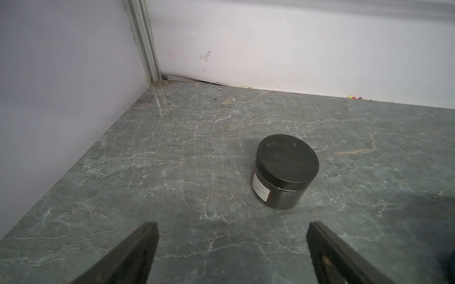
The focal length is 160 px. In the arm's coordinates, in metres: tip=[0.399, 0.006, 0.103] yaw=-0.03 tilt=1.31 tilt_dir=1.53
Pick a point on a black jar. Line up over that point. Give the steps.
Black jar: pixel (285, 169)
Where the gripper would land: (225, 271)
Error right in the image ≈ 0.061 m
Error up in the image ≈ 0.069 m
Image right, in the arm's axes = (cos(yaw), sin(yaw)) = (cos(-0.03), sin(-0.03)) = (1.000, -0.030)
Image up, in the arm's axes = (-sin(yaw), cos(yaw)) = (0.030, 1.000)
Move = error right × image right + error up × image up = 0.061 × (1.000, -0.030) + 0.069 × (0.030, 1.000) = (0.063, 0.067) m
New position = tip + move = (0.399, 0.006) + (0.063, 0.067) = (0.462, 0.073) m
Length of the move = √(0.063² + 0.067²) = 0.092 m
Already lined up (within 0.02 m)? 0.092 ≥ 0.02, so no
